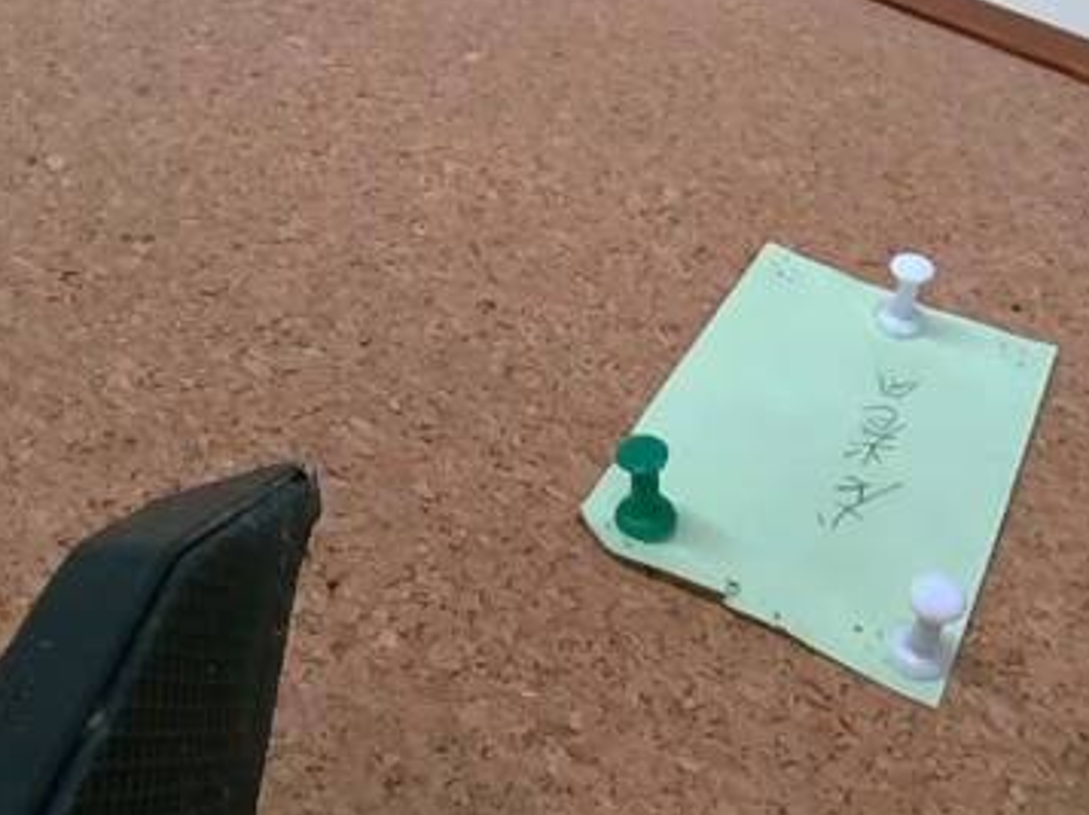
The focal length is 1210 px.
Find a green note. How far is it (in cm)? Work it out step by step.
Pixel: (831, 465)
Opposite edges: (681, 364), (1002, 521)
Size in the image = √((1002 - 681)² + (521 - 364)²) = 357 px
Physical size ≈ 5.1 cm
Distance = focal length · physical size / size in the image = 1210 · 5.1 / 357 = 17.3 cm
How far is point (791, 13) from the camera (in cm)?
28.6
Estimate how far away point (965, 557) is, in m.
0.159
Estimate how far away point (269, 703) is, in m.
0.092
